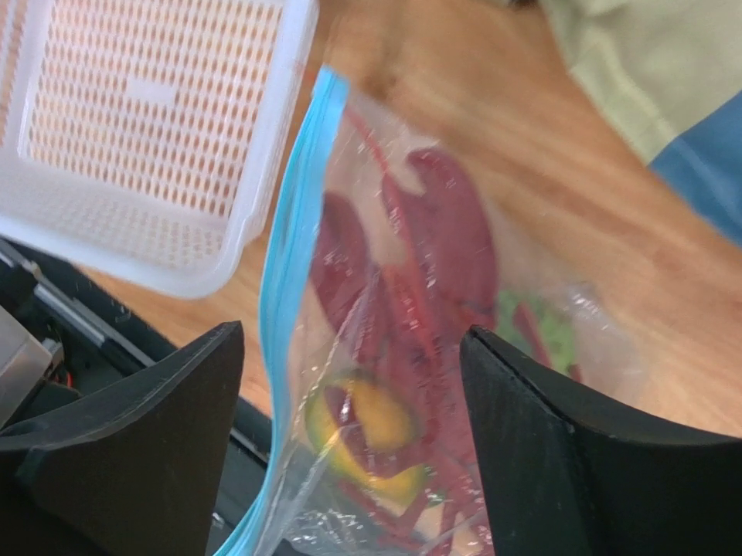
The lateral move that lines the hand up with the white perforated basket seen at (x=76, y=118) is 251 mm to the left.
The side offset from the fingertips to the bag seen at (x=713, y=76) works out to 174 mm to the right.
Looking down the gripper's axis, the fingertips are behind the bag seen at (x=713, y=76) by 143 mm.
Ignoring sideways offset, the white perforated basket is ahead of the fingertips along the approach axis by 318 mm.
